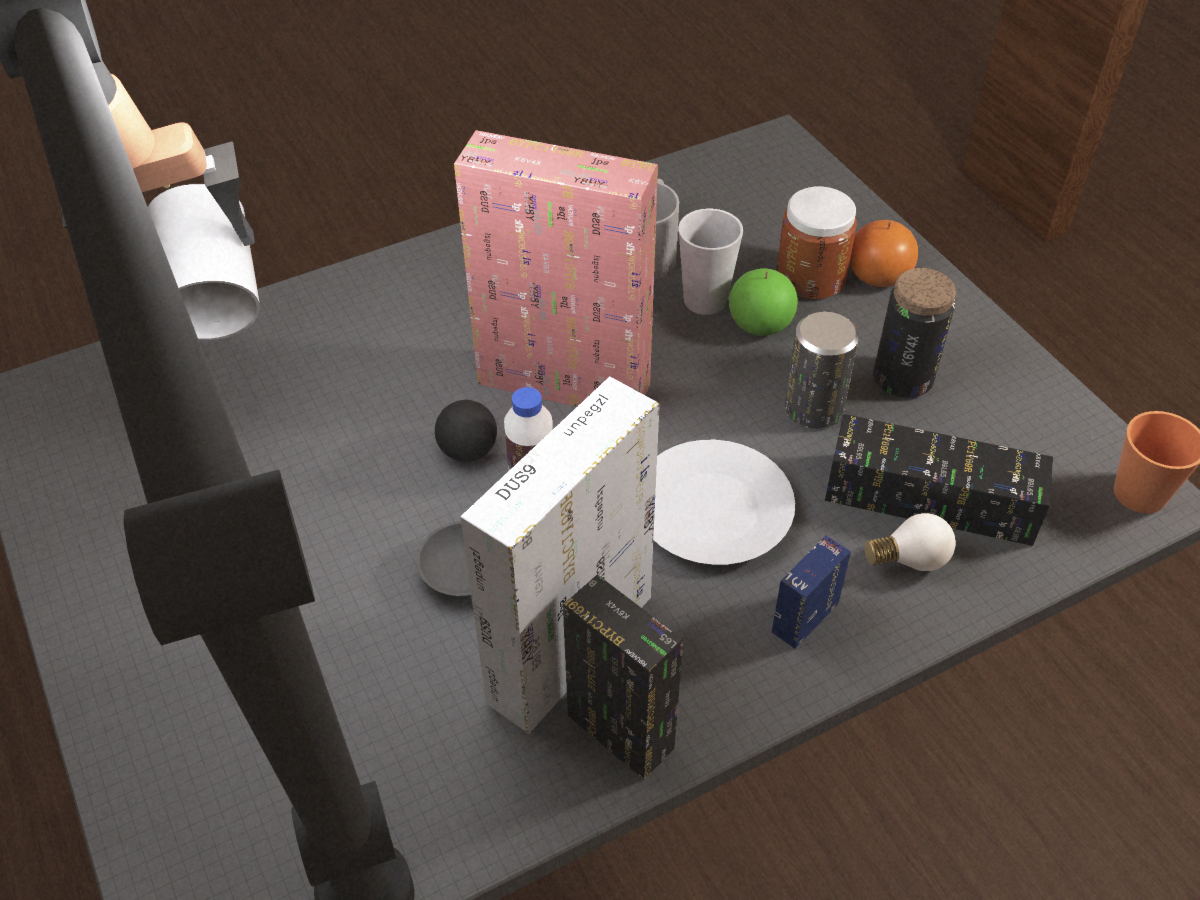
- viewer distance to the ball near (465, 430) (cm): 134
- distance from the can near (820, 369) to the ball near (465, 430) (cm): 38
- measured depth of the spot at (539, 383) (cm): 143
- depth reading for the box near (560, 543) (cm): 102
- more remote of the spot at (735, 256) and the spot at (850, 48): spot at (850, 48)
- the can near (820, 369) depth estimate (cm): 134
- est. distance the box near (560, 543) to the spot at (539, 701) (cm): 20
